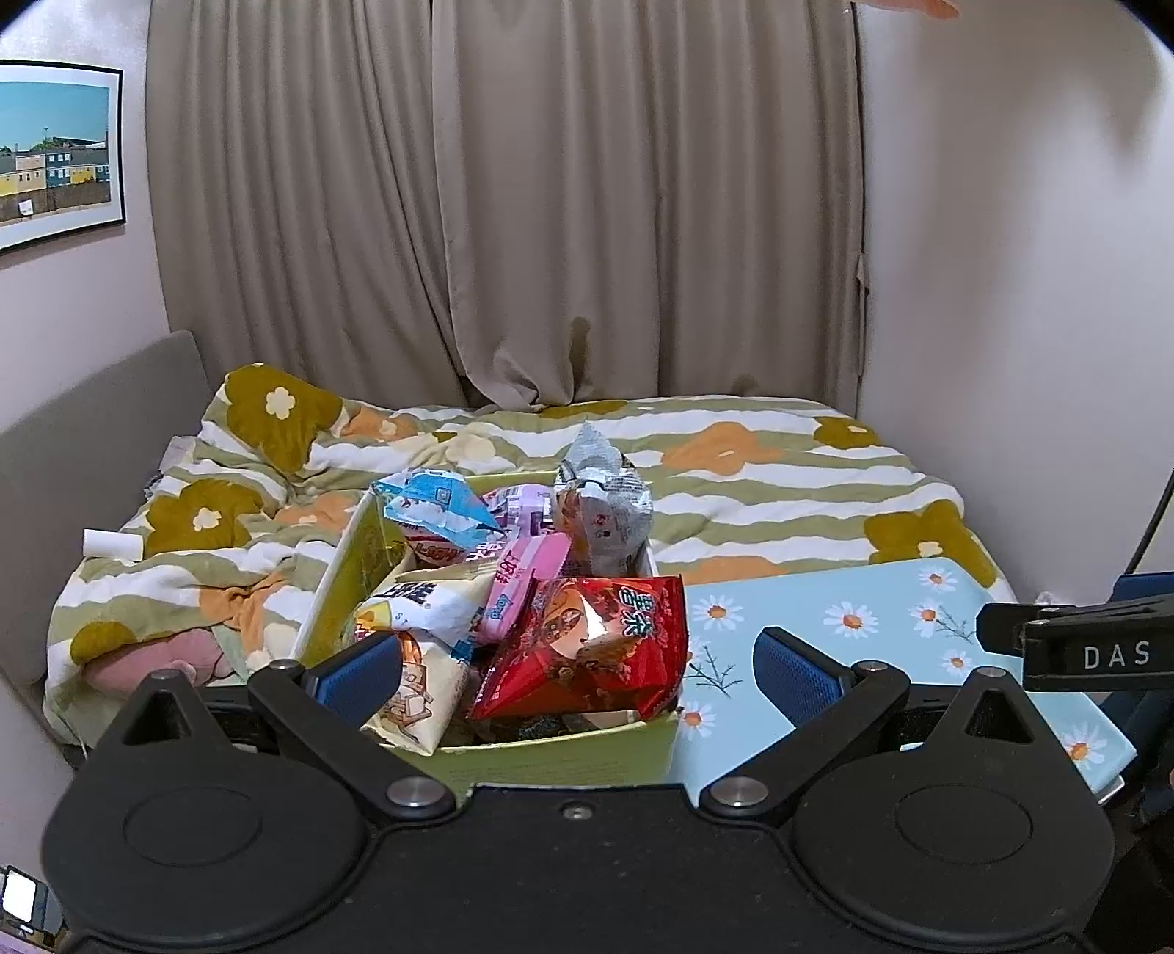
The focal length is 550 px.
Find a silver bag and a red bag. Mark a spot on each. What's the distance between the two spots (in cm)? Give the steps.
Silver bag: pixel (606, 505), depth ≈ 38.4 cm
Red bag: pixel (595, 646), depth ≈ 27.9 cm
Offset across the image ≈ 7.5 cm
Depth offset = 38.4 - 27.9 = 10.5 cm
Total distance = √(offset across the image² + depth offset²) = √(7.5² + 10.5²) = 12.9 cm
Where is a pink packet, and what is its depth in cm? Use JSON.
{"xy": [522, 580], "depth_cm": 37.1}
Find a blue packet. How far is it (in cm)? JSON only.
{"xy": [434, 502], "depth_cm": 40.0}
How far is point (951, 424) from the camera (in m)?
1.13
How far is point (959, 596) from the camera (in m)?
0.51
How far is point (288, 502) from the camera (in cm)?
114.3
